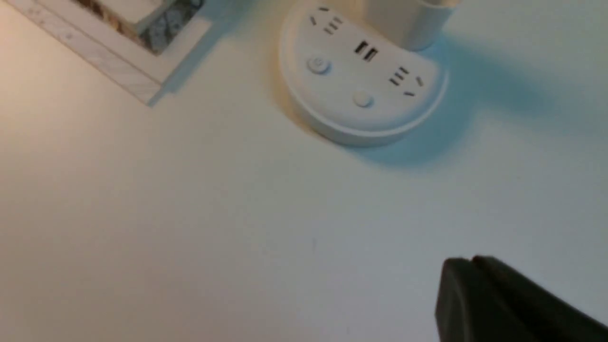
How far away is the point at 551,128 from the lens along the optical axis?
378 mm

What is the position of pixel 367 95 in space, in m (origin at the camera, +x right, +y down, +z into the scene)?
(0.042, -0.065, 0.338)

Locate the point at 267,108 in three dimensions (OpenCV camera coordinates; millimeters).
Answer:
(-38, -59, 362)

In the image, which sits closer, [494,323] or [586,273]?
[494,323]

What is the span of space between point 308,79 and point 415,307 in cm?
19.4

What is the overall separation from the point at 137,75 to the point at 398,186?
0.234m

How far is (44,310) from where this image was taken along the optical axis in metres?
0.308

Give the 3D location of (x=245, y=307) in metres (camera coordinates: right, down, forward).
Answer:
(-0.050, 0.095, 0.318)

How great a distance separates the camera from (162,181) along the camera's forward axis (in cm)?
33.8

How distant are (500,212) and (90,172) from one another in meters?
0.328

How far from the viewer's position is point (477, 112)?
0.377m

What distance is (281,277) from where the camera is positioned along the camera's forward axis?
32.6cm

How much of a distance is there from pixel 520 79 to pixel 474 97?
4.9cm

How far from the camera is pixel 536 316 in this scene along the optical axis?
0.086m

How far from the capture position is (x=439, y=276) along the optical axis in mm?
336

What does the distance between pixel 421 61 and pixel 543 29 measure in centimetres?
14.7

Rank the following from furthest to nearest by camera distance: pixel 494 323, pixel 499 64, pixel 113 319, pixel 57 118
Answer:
1. pixel 499 64
2. pixel 57 118
3. pixel 113 319
4. pixel 494 323

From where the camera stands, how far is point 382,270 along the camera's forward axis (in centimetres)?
33.3

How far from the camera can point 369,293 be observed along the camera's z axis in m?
0.328

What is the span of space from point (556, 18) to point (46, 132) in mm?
461

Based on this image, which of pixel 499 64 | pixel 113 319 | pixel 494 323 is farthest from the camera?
pixel 499 64

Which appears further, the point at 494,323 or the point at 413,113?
the point at 413,113

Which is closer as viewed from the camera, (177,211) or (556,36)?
(177,211)
